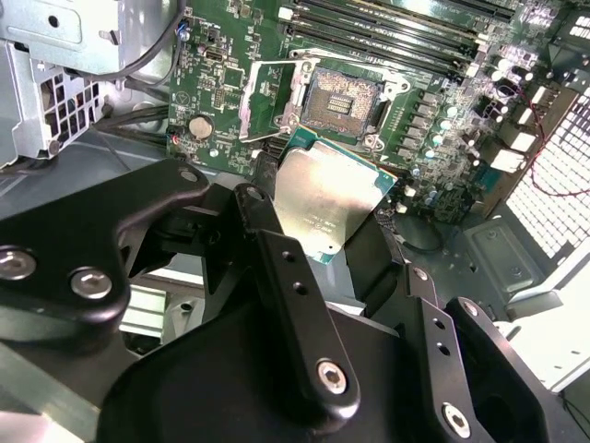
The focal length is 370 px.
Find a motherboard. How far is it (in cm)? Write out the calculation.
Pixel: (408, 82)
Opposite edges: (170, 111), (525, 111)
Span in the image = 525 - 170 = 355 px
True span ≈ 30.2 cm
Distance = focal length · true span / span in the image = 370 · 30.2 / 355 = 31.5 cm
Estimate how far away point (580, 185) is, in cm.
25.1
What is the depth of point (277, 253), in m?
0.086
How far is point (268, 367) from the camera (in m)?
0.068
